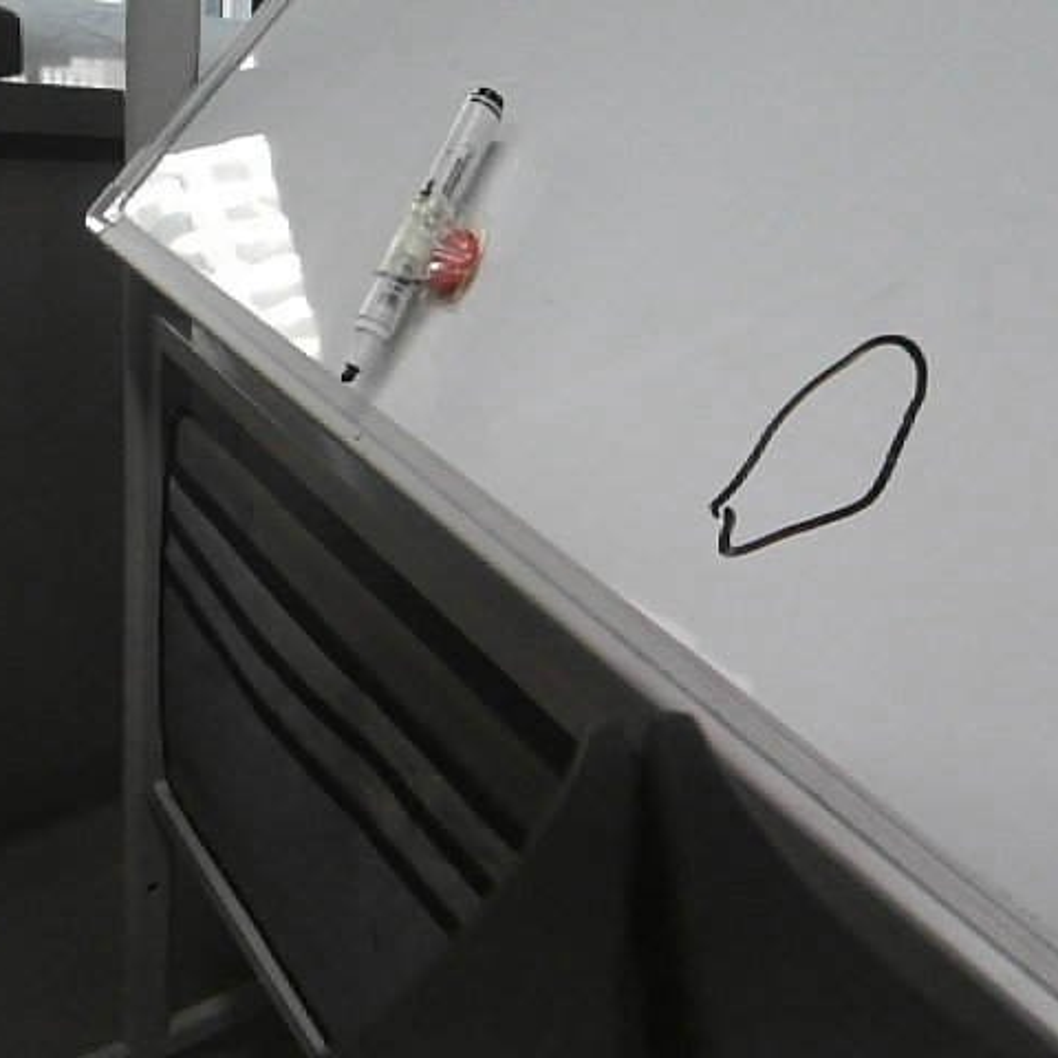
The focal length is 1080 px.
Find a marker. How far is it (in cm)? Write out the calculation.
Pixel: (433, 254)
Opposite edges: (401, 226), (473, 264)
Size in pixels = √((473 − 401)² + (264 − 226)²) = 81 px
Actual size ≈ 3.1 cm
Distance from the camera = focal length × actual size ÷ size in pixels = 1080 × 3.1 ÷ 81 = 41.3 cm
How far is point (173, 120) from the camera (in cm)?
61.4
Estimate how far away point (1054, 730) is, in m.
0.266
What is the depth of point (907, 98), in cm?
36.9
